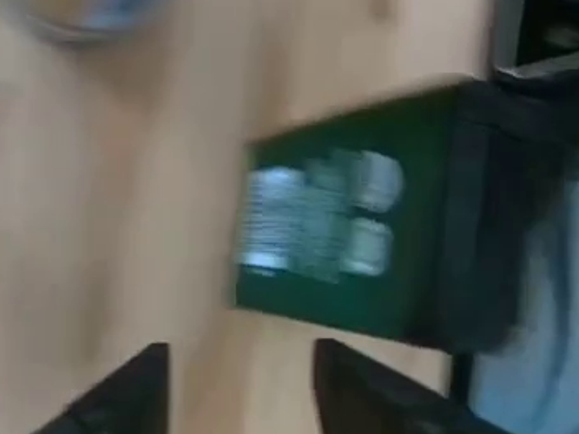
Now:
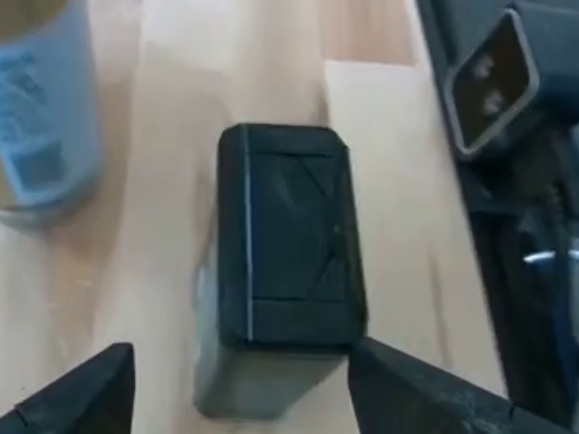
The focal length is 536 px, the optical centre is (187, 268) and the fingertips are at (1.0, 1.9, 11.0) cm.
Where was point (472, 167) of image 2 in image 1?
[510, 88]
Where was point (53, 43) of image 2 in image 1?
out of view
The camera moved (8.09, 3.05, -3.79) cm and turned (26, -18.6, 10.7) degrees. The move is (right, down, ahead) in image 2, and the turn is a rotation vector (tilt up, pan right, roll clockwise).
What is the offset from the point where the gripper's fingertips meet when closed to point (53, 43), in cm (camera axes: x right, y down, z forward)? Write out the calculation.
In image 1: out of view, so can't triangulate
Depth ≈ 14.0 cm
Right of the camera = (x − centre x) × depth / focal length = (53 − 187) × 14.0 / 536 = -3.5 cm
Down from the camera = (y − centre y) × depth / focal length = (43 − 268) × 14.0 / 536 = -5.9 cm
From the fingertips = (right, down, depth) − fingertips = (-3.5, -5.9, 14.0) − (1.0, 1.9, 11.0) = (-4.5, -7.8, 3.0) cm
Between the fingers? no
